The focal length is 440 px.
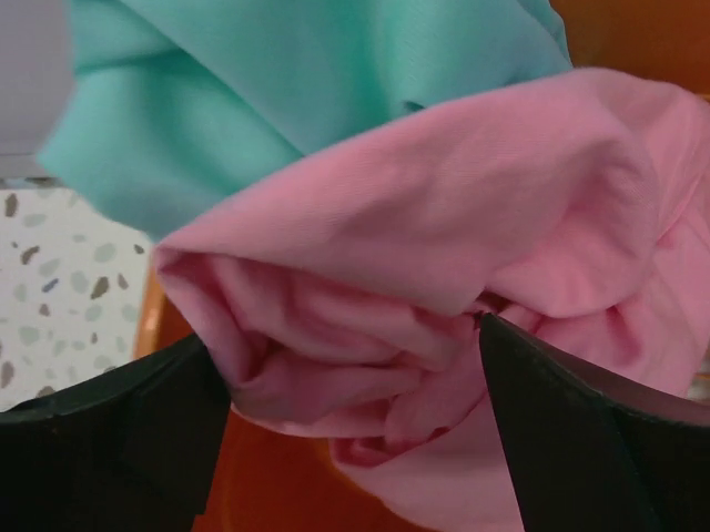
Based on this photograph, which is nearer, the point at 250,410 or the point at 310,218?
the point at 310,218

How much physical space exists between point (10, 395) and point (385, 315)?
371 mm

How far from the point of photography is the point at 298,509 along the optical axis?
21.1cm

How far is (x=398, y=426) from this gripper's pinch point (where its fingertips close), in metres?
0.04

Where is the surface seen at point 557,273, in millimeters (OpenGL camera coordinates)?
(59, 0, -132)

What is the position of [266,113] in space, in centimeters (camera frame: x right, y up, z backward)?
(-2.1, 3.4, -9.3)

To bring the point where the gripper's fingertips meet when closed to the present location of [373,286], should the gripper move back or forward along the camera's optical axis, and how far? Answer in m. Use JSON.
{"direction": "back", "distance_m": 0.042}

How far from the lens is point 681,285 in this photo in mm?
164

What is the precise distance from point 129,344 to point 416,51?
12.52 inches

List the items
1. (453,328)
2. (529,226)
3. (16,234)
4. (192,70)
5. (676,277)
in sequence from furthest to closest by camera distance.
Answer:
(16,234) > (676,277) > (453,328) > (529,226) > (192,70)

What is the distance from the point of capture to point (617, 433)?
2.72 inches

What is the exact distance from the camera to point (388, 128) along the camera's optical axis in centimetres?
9.3

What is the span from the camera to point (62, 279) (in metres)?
0.34

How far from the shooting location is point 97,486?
0.07 meters

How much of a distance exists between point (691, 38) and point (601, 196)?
0.12 m

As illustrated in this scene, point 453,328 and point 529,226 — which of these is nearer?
point 529,226

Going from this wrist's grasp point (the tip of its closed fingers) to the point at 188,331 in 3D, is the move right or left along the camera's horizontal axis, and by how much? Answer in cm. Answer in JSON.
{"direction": "left", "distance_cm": 5.9}

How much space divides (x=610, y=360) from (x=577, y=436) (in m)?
0.08

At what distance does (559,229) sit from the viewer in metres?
0.13

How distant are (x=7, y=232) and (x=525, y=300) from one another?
0.41 meters

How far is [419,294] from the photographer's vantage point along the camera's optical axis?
0.11 m

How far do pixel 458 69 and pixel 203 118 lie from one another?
2.28 inches

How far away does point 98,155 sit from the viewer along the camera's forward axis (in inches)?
3.60

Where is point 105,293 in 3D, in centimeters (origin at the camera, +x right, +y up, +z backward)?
(-20.0, -1.6, -33.5)

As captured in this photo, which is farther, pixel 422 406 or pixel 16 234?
pixel 16 234

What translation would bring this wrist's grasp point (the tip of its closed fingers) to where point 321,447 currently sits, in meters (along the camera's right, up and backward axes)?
(-0.022, -0.077, -0.088)

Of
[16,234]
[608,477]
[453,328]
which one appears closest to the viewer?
[608,477]
